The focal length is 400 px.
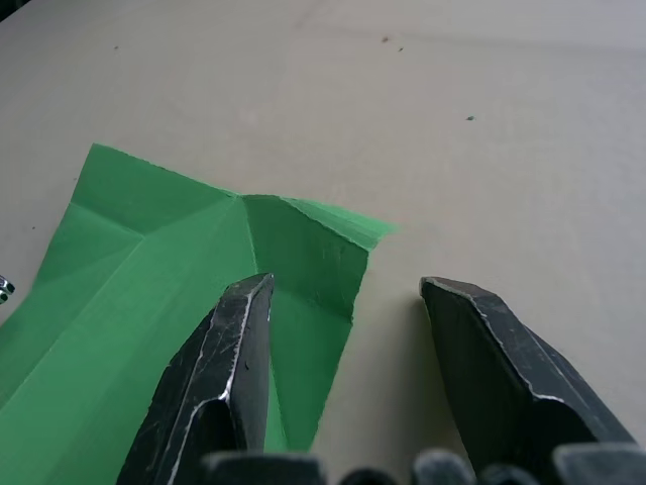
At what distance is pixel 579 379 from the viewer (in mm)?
61

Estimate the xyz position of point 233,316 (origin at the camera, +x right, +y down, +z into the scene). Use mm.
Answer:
(-17, 14, 74)

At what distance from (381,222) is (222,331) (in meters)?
0.07

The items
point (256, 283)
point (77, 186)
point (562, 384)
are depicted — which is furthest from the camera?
point (77, 186)

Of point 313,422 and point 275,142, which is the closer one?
point 313,422

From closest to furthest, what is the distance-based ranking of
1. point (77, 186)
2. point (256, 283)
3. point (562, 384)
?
1. point (562, 384)
2. point (256, 283)
3. point (77, 186)

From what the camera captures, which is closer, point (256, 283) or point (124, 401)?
point (256, 283)

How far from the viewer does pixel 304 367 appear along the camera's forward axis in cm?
9.8

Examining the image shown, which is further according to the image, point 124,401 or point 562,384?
point 124,401

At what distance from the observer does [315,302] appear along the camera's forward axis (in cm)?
10.6

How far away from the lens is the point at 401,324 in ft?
0.35

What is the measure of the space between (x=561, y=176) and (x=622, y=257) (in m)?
0.03

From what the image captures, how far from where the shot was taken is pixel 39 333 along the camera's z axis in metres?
0.13

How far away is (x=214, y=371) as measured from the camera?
0.06 metres

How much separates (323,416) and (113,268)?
92 mm

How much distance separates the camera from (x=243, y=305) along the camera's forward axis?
0.08m

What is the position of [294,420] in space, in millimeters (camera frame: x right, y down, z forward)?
(-7, 42, 92)

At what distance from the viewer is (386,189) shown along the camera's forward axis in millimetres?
133

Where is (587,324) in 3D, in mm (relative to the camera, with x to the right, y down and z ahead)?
(63, 20, 93)

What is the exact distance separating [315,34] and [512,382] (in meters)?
0.19

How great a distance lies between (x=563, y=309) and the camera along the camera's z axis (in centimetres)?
9.6

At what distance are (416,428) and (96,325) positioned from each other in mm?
100

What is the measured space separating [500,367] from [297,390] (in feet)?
0.16
